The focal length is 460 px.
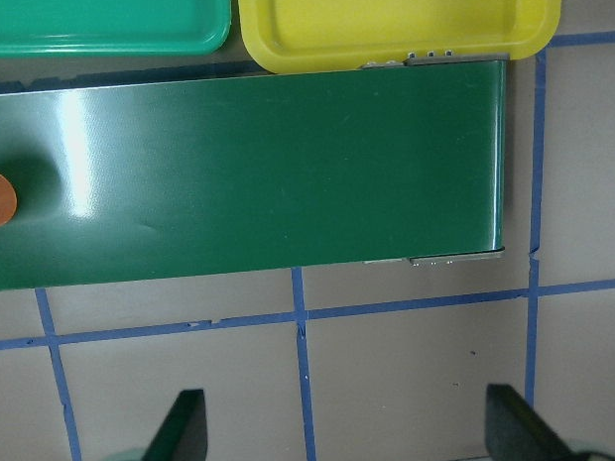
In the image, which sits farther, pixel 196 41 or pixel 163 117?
pixel 196 41

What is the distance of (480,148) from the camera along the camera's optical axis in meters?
0.361

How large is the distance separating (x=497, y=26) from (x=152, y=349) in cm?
44.3

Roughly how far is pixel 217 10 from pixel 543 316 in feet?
1.403

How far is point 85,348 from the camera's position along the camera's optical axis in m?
0.455

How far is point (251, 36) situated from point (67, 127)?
0.158 meters

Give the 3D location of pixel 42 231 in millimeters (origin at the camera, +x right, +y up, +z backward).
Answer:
(-206, -1, -357)

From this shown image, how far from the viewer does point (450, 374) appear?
0.486 metres

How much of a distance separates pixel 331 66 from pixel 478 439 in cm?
42.3

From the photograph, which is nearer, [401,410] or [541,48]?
[541,48]

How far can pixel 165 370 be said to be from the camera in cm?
46.6

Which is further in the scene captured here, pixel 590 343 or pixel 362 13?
pixel 590 343

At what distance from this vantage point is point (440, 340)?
0.476 meters

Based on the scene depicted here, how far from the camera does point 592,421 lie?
512mm

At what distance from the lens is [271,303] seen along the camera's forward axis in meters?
0.455

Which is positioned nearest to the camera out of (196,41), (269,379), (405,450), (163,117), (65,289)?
(163,117)

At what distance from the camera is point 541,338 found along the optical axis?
18.98 inches

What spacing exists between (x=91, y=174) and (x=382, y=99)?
0.228m

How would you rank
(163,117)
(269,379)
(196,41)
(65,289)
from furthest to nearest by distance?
1. (269,379)
2. (65,289)
3. (196,41)
4. (163,117)

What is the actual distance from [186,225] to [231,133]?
80 mm

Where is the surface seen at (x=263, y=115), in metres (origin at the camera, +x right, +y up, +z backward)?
(-0.033, 0.087, -0.347)

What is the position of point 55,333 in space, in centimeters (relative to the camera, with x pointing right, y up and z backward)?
(-24.7, -10.1, -45.0)

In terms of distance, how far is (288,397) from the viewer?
48.1cm
